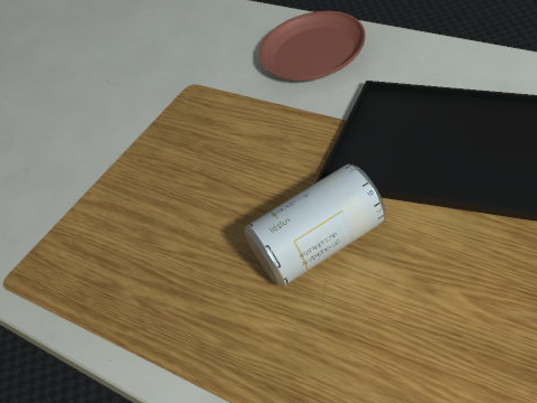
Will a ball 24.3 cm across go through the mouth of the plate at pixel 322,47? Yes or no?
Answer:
no
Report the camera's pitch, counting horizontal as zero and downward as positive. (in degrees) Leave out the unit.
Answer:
45
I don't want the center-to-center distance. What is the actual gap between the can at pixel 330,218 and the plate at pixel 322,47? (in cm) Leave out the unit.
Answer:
19.2
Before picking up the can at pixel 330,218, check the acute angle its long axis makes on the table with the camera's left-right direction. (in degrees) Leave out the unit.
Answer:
29
